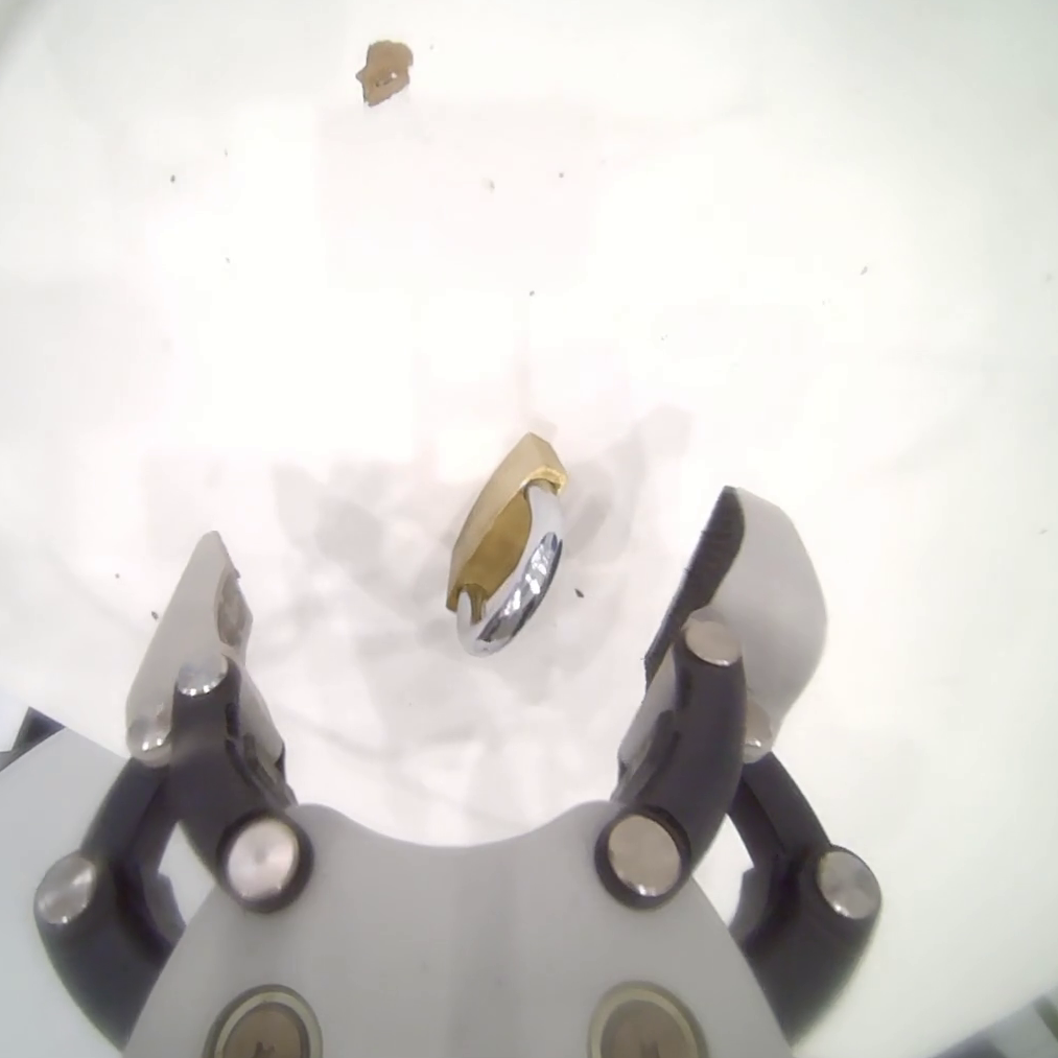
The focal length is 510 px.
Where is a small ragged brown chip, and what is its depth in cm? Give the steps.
Position in the image: (388, 72)
Edge pixels: (377, 105), (390, 40)
Size in pixels = sqrt((390 - 377)^2 + (105 - 40)^2) = 66 px
Actual size: about 1.4 cm
Depth = focal length * actual size / size in pixels = 510 * 1.4 / 66 = 10.8 cm
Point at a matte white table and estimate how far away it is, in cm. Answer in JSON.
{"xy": [750, 247], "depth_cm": 12.5}
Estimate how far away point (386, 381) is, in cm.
13.8
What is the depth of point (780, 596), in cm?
7.8
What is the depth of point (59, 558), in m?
0.16
